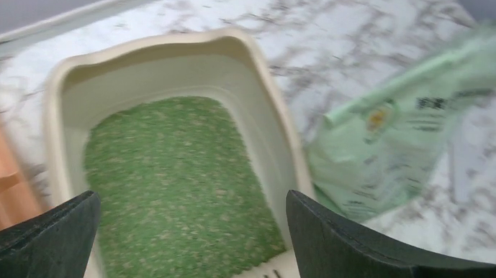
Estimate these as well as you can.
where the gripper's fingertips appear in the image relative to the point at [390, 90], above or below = below
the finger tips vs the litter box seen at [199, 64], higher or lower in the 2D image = lower
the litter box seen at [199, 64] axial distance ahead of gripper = 275 millimeters
